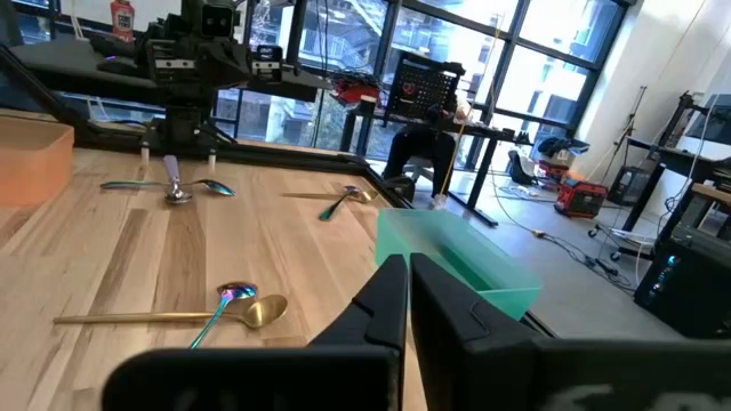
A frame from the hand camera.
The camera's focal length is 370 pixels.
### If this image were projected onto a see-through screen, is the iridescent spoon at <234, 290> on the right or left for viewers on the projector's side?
Left

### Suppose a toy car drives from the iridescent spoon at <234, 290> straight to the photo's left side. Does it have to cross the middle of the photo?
No

